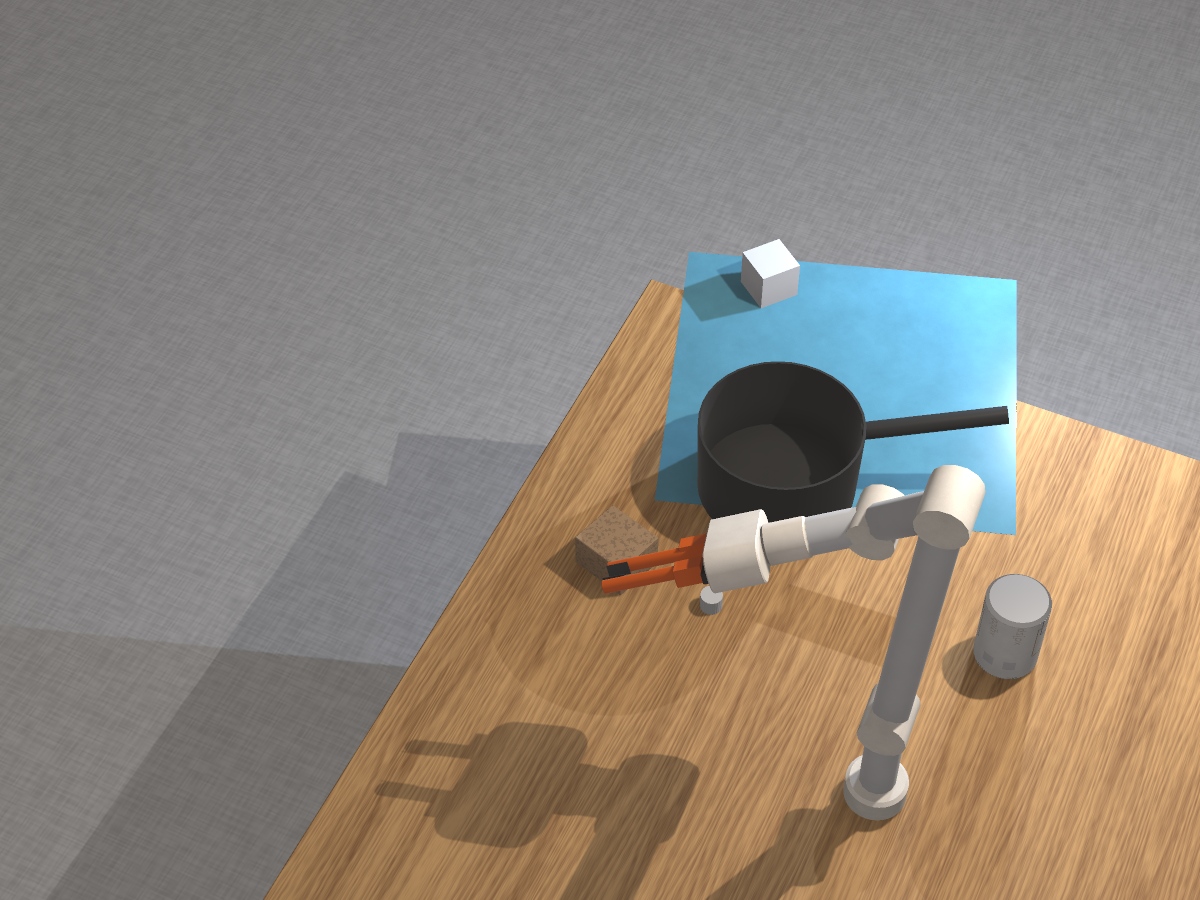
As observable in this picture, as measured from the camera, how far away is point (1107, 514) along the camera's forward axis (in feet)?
8.50

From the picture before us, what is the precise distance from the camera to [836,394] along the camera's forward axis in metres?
2.59

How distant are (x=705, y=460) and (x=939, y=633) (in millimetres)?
339

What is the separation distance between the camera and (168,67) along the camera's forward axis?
4.29 metres

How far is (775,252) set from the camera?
9.181ft

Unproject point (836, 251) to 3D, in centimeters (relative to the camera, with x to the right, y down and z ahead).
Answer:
(43.8, -36.8, 395.3)

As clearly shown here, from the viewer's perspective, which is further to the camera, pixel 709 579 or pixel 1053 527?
pixel 1053 527

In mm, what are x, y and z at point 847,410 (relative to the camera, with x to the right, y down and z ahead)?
(300, -48, 2586)

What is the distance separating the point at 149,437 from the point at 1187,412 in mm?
1795

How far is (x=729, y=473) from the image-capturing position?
8.150ft

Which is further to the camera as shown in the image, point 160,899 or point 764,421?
point 160,899

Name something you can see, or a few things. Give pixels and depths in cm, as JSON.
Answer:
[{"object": "can", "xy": [1012, 626], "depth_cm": 235.6}, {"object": "cube", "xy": [770, 273], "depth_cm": 277.4}]

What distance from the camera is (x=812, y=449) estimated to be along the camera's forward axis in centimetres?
265.1

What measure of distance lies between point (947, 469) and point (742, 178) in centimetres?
221.0

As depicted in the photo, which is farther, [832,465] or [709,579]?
[832,465]

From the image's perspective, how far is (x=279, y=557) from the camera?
350.6cm

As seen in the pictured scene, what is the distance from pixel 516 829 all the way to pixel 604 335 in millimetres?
1628

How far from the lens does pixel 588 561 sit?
2.52m
